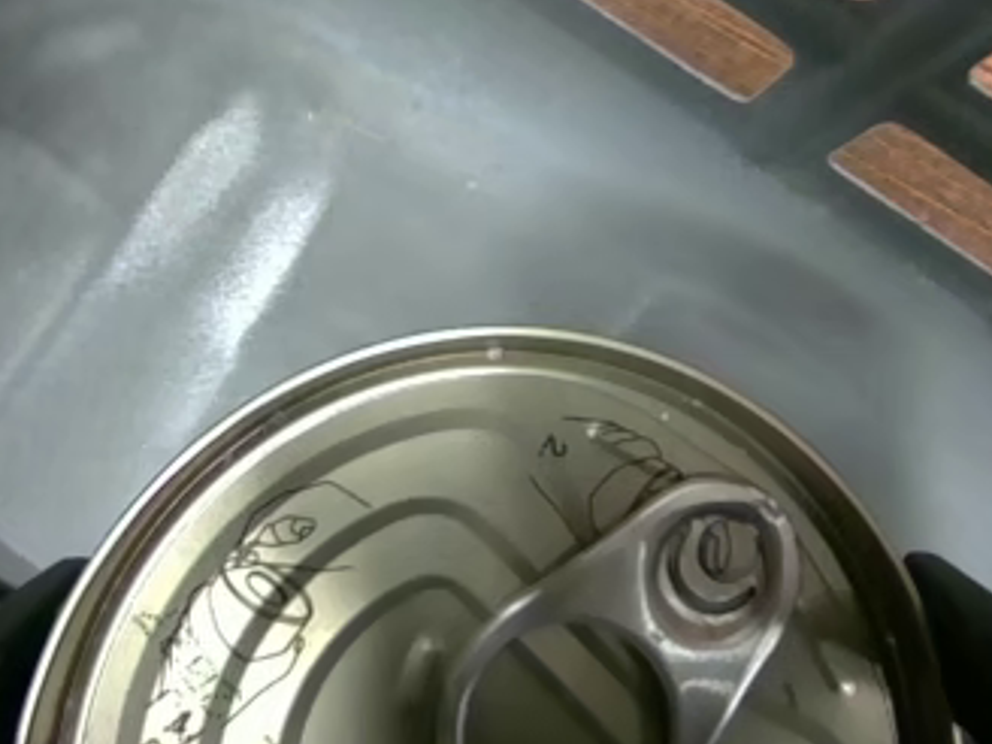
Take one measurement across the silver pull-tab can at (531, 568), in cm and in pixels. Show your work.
True span ≈ 6.8 cm
Edges: (89, 568), (899, 568)
Span in the image = 899 - 89 = 810 px
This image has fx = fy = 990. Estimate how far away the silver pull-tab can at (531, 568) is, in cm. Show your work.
Distance = focal length × true span / span in the image = 990 × 6.8 / 810 = 8.3 cm
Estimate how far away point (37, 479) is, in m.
0.108
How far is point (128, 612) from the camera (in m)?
0.077
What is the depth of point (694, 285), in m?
0.118
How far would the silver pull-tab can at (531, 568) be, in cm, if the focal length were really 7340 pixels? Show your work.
Distance = focal length × true span / span in the image = 7340 × 6.8 / 810 = 61.6 cm
